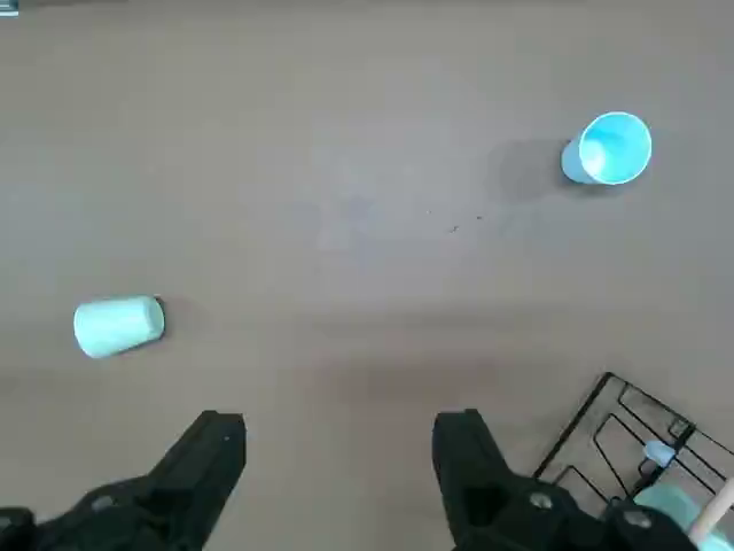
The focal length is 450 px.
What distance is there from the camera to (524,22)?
547 millimetres

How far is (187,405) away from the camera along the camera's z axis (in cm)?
61.6

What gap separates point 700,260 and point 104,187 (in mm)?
786

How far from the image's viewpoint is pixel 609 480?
1.919 ft

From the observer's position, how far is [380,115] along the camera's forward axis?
1.860ft

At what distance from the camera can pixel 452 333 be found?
58.4 centimetres

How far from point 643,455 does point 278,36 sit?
2.377ft

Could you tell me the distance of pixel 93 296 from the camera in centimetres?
61.1

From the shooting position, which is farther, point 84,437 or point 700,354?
point 84,437

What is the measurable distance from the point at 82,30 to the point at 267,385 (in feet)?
1.742

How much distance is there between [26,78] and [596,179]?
2.418ft

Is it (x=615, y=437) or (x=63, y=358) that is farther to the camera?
(x=63, y=358)

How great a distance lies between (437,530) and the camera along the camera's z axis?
2.001ft

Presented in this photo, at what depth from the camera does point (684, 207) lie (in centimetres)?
55.4

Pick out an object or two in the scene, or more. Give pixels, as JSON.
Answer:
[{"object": "rack", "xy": [642, 441]}]

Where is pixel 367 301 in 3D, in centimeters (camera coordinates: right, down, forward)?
(-0.4, 2.8, 58.8)

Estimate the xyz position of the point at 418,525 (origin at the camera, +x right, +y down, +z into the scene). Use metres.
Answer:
(0.066, 0.339, 0.611)
